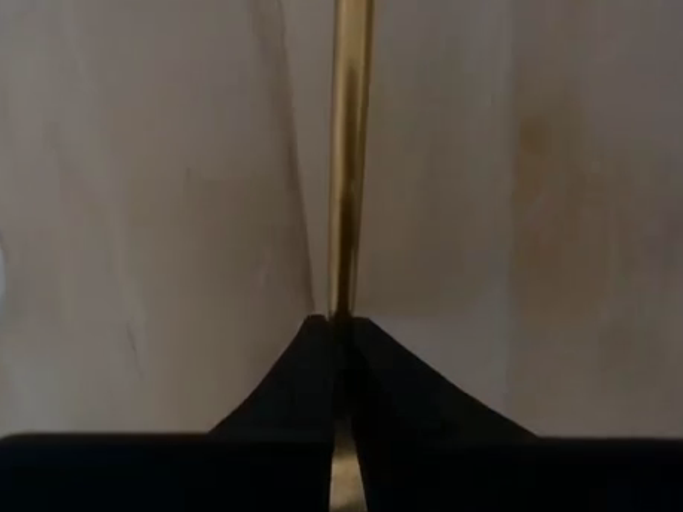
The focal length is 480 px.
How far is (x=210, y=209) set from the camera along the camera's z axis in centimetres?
11.7

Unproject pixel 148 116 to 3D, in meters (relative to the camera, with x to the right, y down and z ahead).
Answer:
(-0.046, -0.033, 0.111)

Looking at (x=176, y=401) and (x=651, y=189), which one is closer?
(x=651, y=189)

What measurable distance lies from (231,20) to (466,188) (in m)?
0.065

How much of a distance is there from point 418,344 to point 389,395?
5.7 cm

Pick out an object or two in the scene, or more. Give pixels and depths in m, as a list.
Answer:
- thin gold handle (345, 152): 0.112 m

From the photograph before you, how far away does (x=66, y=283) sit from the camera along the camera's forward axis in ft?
0.406

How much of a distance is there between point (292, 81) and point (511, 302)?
0.074 metres

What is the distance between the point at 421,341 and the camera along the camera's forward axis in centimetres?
12.5

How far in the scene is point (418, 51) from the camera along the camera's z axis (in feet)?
0.348

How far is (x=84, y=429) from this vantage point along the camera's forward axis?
5.39 inches

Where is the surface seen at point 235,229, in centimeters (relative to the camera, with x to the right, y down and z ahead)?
(-2.6, -0.6, 11.8)

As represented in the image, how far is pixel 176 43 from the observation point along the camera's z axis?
106mm

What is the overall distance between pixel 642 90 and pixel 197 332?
118 millimetres

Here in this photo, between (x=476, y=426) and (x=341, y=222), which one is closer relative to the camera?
(x=476, y=426)

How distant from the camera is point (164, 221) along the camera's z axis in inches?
4.66

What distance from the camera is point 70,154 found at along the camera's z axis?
11.4 cm
